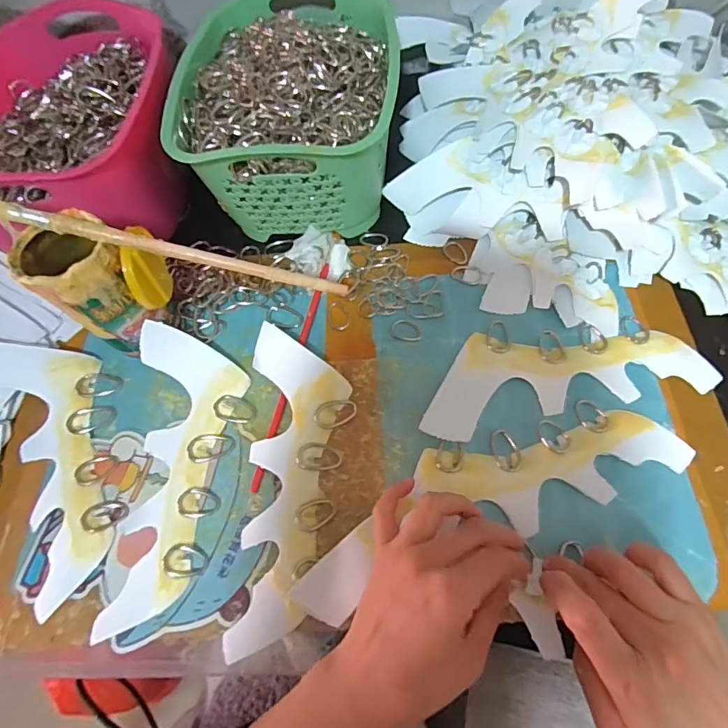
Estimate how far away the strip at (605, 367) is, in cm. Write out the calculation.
Endpoints: (419, 425), (712, 366)
Actual span ≈ 24.7 cm
Apparent span = √((712 - 419)² + (425 - 366)²) = 299 px
Focal length ≈ 460 px
Depth = focal length × actual span / apparent span = 460 × 24.7 / 299 = 38.0 cm
